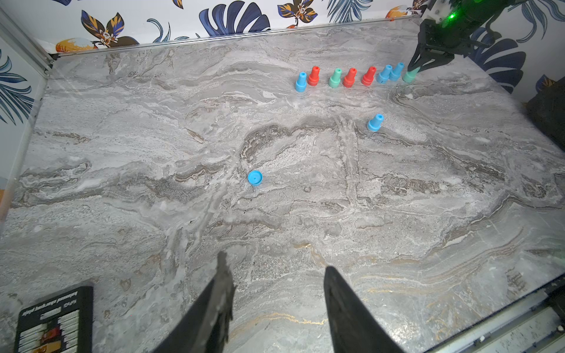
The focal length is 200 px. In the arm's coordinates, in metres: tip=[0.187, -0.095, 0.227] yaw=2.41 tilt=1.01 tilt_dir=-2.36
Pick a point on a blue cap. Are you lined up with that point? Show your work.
Blue cap: at (254, 177)
Going straight down, the gripper lands at: (264, 287)
Offset right in the picture ~ -0.025 m
Offset up in the picture ~ 0.160 m
Picture right, in the arm's axes = (cos(yaw), sin(yaw)) = (cos(2.41), sin(2.41)) = (-0.744, 0.668)
Picture up, in the arm's axes = (-sin(yaw), cos(yaw)) = (-0.668, -0.744)
Move = offset right * picture right + offset up * picture up = -0.025 * (-0.744, 0.668) + 0.160 * (-0.668, -0.744) = (-0.088, -0.136) m
Goal = tip + move = (0.187, -0.095) + (-0.088, -0.136) = (0.099, -0.231) m
Length of the move = sqrt((-0.088)**2 + (-0.136)**2) = 0.162 m
Lined up (within 0.02 m)? 0.162 >= 0.02, so no
